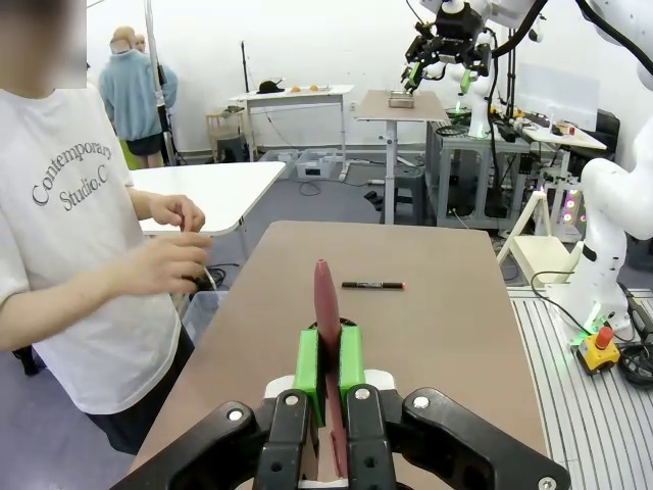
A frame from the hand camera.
camera to the spot at (519, 177) distance pls
I need it in metres.
2.4 m
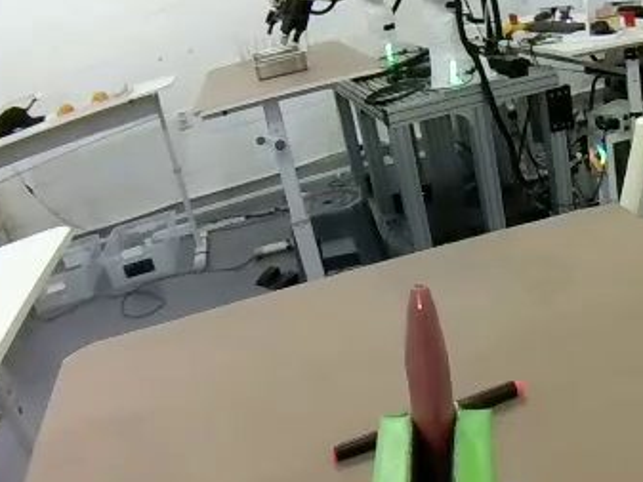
camera to the spot at (145, 273) distance pls
I need it in metres.
3.6 m
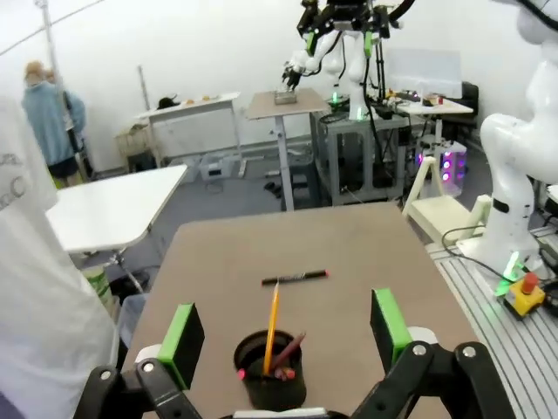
camera to the spot at (249, 333) distance pls
I need it in metres.
0.5 m
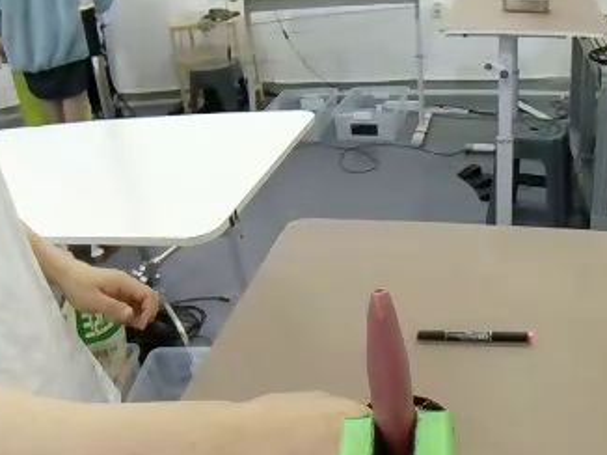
camera to the spot at (242, 155) distance pls
I need it in metres.
1.3 m
